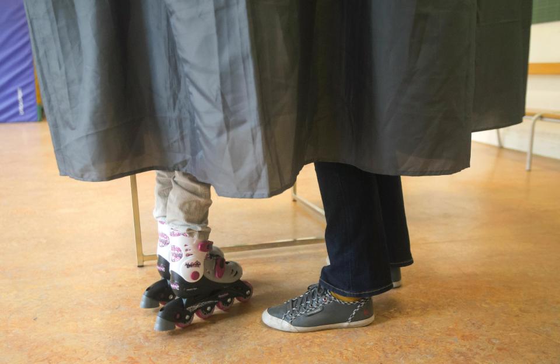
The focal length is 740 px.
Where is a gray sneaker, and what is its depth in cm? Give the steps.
Position in the image: (318, 312)
Edges: (262, 315), (372, 310)
Apparent size = sqrt((372 - 262)**2 + (315 - 310)**2) = 110 px
Physical size ~ 26.4 cm
Depth = focal length * physical size / apparent size = 740 * 26.4 / 110 = 177.6 cm
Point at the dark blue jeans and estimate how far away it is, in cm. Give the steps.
Position in the image: (361, 230)
Edges: (354, 167), (368, 296)
Apparent size = sqrt((368 - 354)**2 + (296 - 167)**2) = 130 px
Physical size ~ 30.2 cm
Depth = focal length * physical size / apparent size = 740 * 30.2 / 130 = 171.9 cm
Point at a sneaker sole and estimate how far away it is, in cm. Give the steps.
Position in the image: (293, 328)
Edges: (263, 321), (373, 321)
Apparent size = 373 - 263 = 110 px
Physical size ~ 26.3 cm
Depth = focal length * physical size / apparent size = 740 * 26.3 / 110 = 176.9 cm
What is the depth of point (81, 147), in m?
1.456
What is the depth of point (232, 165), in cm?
138.6
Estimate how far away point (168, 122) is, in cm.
150.4
